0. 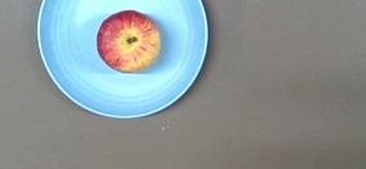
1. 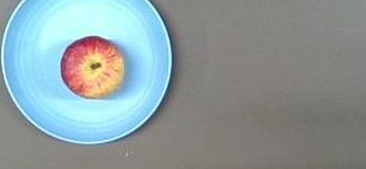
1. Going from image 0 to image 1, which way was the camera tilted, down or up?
Up.
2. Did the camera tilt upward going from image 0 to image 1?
Yes.
